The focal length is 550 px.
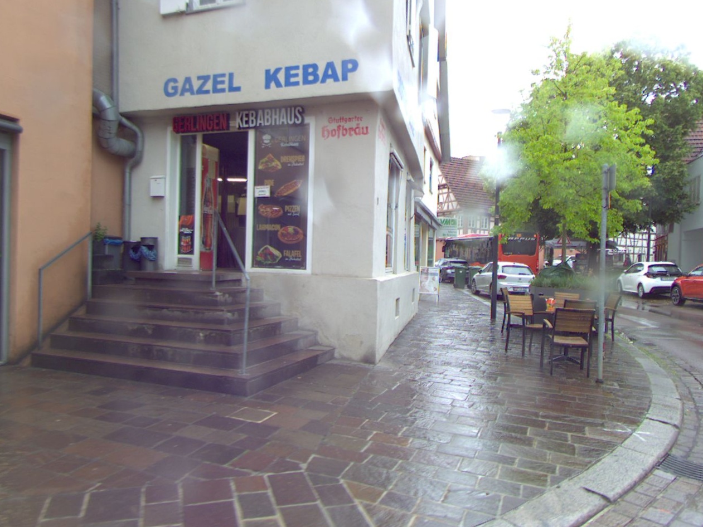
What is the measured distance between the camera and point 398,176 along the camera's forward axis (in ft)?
34.7

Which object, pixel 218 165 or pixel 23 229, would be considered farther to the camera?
pixel 218 165

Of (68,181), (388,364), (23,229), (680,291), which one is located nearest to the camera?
(23,229)

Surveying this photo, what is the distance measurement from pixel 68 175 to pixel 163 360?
9.75 ft

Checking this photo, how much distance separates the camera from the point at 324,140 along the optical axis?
7606 millimetres

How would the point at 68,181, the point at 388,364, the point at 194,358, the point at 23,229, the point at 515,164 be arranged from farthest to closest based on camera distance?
the point at 515,164
the point at 388,364
the point at 68,181
the point at 23,229
the point at 194,358

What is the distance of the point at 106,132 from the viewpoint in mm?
8115

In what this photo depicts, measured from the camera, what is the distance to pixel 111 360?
243 inches

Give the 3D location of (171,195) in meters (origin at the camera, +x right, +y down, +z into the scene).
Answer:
(-2.84, -1.03, 8.61)

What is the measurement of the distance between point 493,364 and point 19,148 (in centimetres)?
655

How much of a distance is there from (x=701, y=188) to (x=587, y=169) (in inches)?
844

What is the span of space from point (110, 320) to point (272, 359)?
2139 mm

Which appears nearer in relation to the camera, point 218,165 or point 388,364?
point 388,364

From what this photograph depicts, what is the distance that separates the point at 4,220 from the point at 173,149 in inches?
110

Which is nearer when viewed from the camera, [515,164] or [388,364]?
[388,364]

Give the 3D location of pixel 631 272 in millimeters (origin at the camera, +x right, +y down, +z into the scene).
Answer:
(12086, 372, 23982)

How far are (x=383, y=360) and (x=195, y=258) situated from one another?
11.2 ft

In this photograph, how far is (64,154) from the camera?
7.10 metres

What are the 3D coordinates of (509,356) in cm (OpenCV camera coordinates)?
(239, 136, 837)

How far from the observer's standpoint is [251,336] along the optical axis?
6.57 metres

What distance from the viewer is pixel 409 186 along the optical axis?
13220mm

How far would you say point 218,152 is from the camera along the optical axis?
36.0ft

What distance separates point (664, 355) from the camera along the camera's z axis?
9.38m
